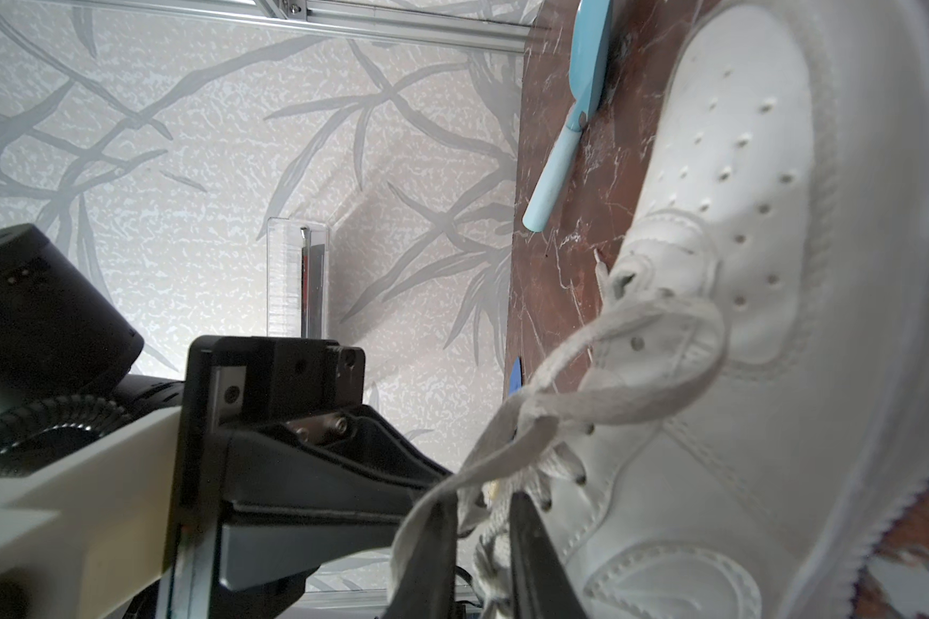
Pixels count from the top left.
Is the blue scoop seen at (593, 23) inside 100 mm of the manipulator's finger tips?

no

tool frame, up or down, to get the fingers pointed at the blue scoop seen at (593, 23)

up

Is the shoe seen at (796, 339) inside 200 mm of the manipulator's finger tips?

yes

